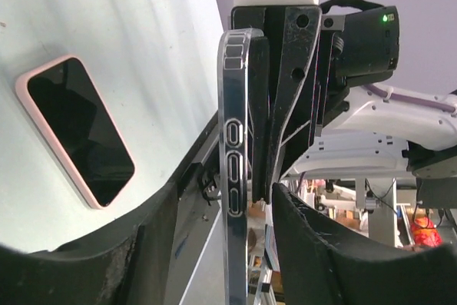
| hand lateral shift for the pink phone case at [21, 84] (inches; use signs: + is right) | -6.5 |
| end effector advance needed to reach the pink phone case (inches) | 4.6 |
